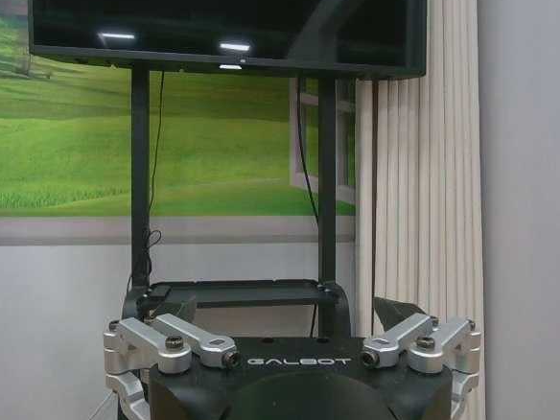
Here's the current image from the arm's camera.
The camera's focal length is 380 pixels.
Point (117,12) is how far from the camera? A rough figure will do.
Approx. 86 cm
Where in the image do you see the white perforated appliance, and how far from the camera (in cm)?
No white perforated appliance visible
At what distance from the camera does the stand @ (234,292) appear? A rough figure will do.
Approx. 95 cm
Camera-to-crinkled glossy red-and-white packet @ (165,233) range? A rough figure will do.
Not found
